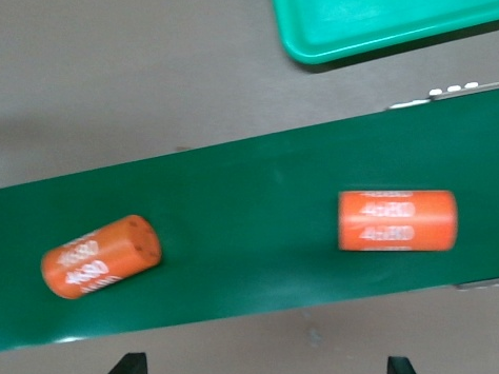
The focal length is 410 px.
Please, the length of the orange cylinder @ 124,248? Report lengths in m.
Answer: 0.098
Which one is deeper in the image, the green tray @ 338,11 or the orange cylinder @ 124,248?
Answer: green tray
will need to grip the orange cylinder @ 124,248, how wide is it
Report lengths in m.
Answer: 0.045
